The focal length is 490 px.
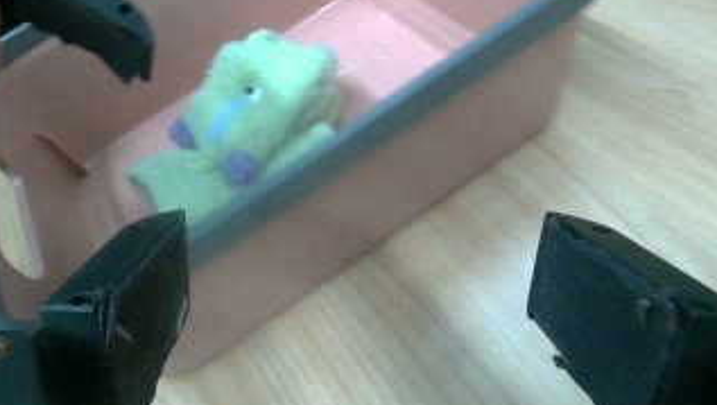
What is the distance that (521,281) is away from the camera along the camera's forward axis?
212 millimetres

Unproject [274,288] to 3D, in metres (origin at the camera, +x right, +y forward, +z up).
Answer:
(-0.035, 0.203, -0.036)

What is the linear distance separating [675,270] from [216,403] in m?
0.185

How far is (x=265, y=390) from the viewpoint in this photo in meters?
0.206

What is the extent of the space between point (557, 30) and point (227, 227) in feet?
0.477

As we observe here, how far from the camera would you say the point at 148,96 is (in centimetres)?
30.6

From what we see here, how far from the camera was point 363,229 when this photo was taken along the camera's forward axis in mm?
212

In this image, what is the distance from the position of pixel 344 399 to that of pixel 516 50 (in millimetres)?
147

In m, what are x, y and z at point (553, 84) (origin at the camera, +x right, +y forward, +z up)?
(0.085, 0.228, 0.052)

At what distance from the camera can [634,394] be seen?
75 mm

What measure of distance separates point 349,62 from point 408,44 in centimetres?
3.7

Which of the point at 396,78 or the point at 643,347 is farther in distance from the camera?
the point at 396,78

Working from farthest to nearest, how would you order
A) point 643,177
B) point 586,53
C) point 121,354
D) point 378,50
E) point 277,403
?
point 378,50
point 586,53
point 643,177
point 277,403
point 121,354

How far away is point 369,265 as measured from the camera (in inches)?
9.04

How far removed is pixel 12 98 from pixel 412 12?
9.48 inches

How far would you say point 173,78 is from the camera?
1.009ft

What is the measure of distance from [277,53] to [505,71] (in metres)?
0.113

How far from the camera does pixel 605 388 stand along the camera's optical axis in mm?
82

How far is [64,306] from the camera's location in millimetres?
61

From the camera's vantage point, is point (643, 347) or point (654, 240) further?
point (654, 240)

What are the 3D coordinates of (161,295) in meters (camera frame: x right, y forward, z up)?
(-0.034, 0.082, -0.016)

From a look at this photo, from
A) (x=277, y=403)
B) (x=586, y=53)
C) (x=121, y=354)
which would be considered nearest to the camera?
(x=121, y=354)

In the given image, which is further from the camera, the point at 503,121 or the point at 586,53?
the point at 586,53
